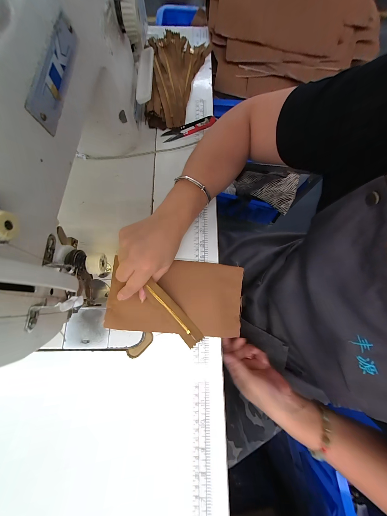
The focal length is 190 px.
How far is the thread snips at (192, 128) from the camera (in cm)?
36.4
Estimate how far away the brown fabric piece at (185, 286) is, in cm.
29.5
